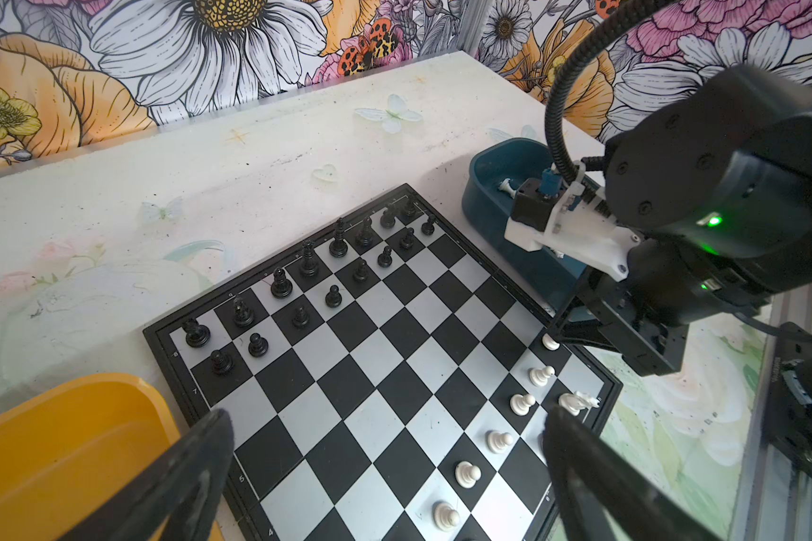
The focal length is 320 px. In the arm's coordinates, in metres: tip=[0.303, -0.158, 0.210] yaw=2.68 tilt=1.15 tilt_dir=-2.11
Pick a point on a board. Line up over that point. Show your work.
Board: pixel (374, 395)
Going straight down, the gripper lands at: (348, 484)
Gap right in the picture ~ 0.018 m
Gap up in the picture ~ 0.058 m
Picture right, in the arm's axes = (cos(yaw), sin(yaw)) = (cos(2.68), sin(2.68)) = (-0.895, 0.445)
Picture up, in the arm's axes = (-sin(yaw), cos(yaw)) = (-0.445, -0.895)
Move = gap right * picture right + gap up * picture up = 0.018 * (-0.895, 0.445) + 0.058 * (-0.445, -0.895) = (-0.042, -0.044) m
New position = tip + move = (0.303, -0.158) + (-0.042, -0.044) = (0.261, -0.202) m
Length of the move = sqrt((-0.042)**2 + (-0.044)**2) = 0.061 m
Lined up already (within 0.02 m)? 0.061 >= 0.02, so no
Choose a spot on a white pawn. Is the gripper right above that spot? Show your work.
White pawn: pixel (522, 401)
Going straight down, the gripper lands at: (348, 484)
Gap right in the picture ~ 0.150 m
Gap up in the picture ~ 0.055 m
Picture right, in the arm's axes = (cos(yaw), sin(yaw)) = (cos(2.68), sin(2.68)) = (-0.895, 0.445)
Picture up, in the arm's axes = (-sin(yaw), cos(yaw)) = (-0.445, -0.895)
Move = gap right * picture right + gap up * picture up = 0.150 * (-0.895, 0.445) + 0.055 * (-0.445, -0.895) = (-0.159, 0.018) m
New position = tip + move = (0.303, -0.158) + (-0.159, 0.018) = (0.144, -0.140) m
Length of the move = sqrt((-0.159)**2 + 0.018**2) = 0.160 m
Lined up (within 0.02 m)? 0.160 >= 0.02, so no
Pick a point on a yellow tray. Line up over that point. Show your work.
Yellow tray: pixel (42, 463)
Going straight down, the gripper lands at: (348, 484)
Gap right in the picture ~ -0.203 m
Gap up in the picture ~ 0.012 m
Picture right, in the arm's axes = (cos(yaw), sin(yaw)) = (cos(2.68), sin(2.68)) = (-0.895, 0.445)
Picture up, in the arm's axes = (-sin(yaw), cos(yaw)) = (-0.445, -0.895)
Move = gap right * picture right + gap up * picture up = -0.203 * (-0.895, 0.445) + 0.012 * (-0.445, -0.895) = (0.176, -0.101) m
New position = tip + move = (0.303, -0.158) + (0.176, -0.101) = (0.479, -0.259) m
Length of the move = sqrt(0.176**2 + (-0.101)**2) = 0.203 m
Lined up already (within 0.02 m)? 0.203 >= 0.02, so no
